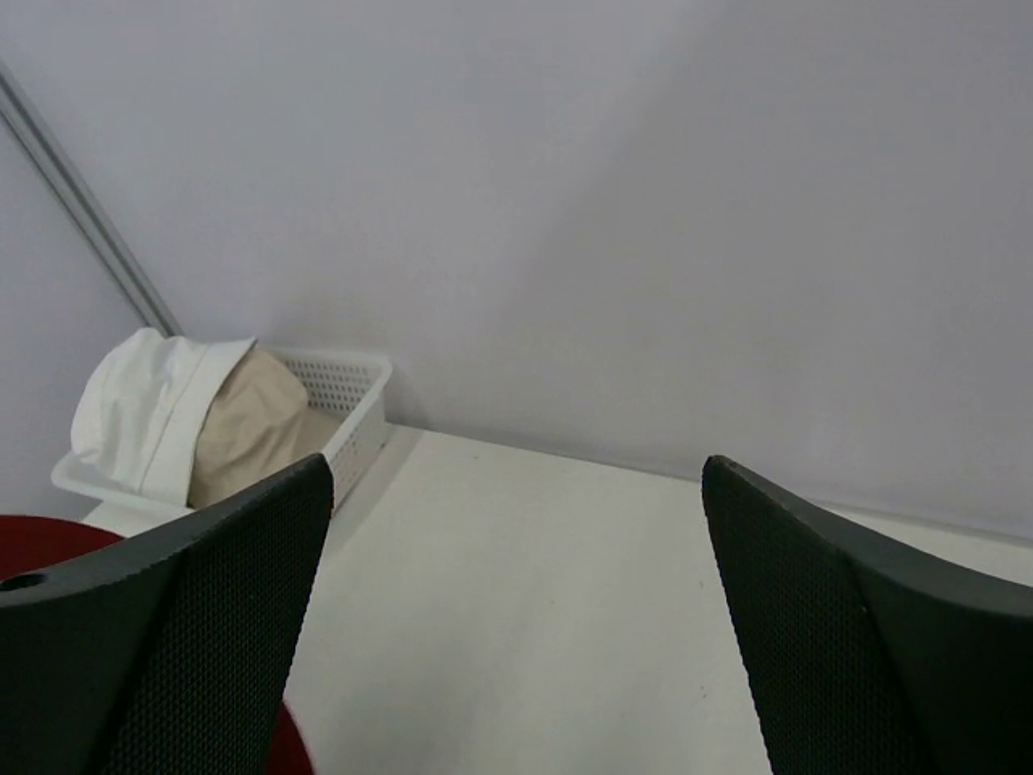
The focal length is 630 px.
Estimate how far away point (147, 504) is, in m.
0.646
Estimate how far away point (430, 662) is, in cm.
55.9
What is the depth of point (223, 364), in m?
0.699
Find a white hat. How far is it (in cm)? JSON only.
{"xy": [146, 402], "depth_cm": 67.8}
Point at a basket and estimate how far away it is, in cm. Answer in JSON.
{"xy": [342, 380], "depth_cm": 78.7}
